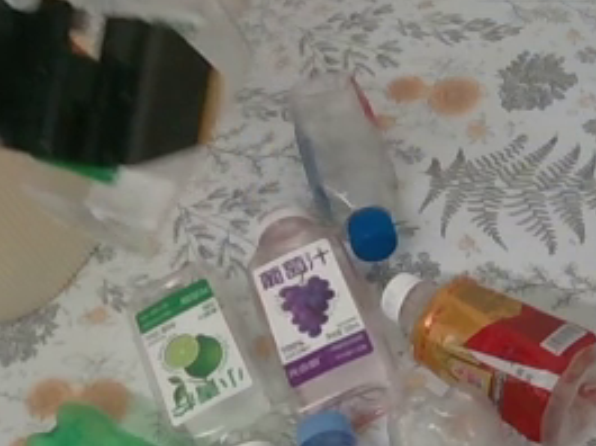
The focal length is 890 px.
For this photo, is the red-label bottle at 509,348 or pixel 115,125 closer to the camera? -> pixel 115,125
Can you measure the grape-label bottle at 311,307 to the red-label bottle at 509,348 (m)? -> about 0.129 m
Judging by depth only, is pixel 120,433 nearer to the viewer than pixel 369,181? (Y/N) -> Y
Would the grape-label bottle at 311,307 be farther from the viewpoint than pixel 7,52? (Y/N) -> Y
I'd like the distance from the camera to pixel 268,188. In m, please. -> about 0.666 m
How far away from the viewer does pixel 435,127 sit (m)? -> about 0.651 m
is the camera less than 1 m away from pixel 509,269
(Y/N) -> Y
